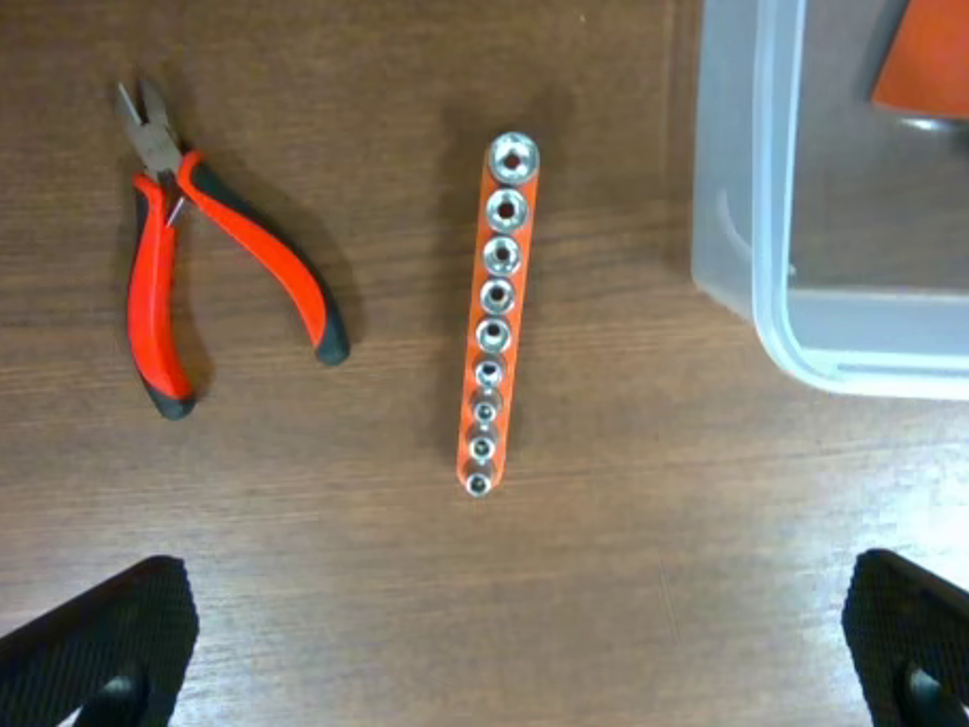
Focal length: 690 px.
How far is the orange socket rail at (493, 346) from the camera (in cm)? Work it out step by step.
True size ≈ 12.4 cm
Edge pixels: (480, 496), (514, 132)
Apparent size = sqrt((514 - 480)^2 + (496 - 132)^2) = 366 px
Depth = focal length * true size / apparent size = 690 * 12.4 / 366 = 23.4 cm
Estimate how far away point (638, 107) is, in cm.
23.4
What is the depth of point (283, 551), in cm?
25.8
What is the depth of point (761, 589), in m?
0.266
